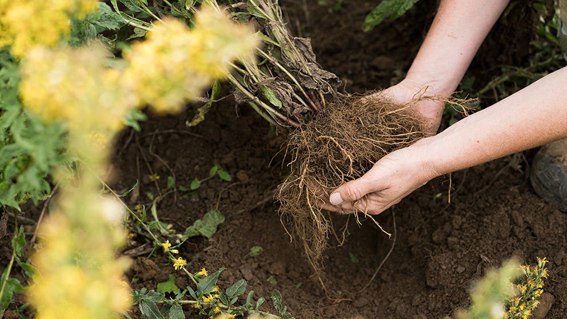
Say whether the tangled root is located less than 43 cm from the camera that shot this. Write 1 for yes and 0 for no.
0
Of the two, the plant stem at column 136, row 218 and the surface at column 465, row 91, which is closest to the camera? Answer in a sentence.
Pretty sure it's the plant stem at column 136, row 218.
camera to the surface at column 351, row 252 distance pls
Use cm. No need to be exact. Answer in a sentence.
It's roughly 80 cm from the lens.
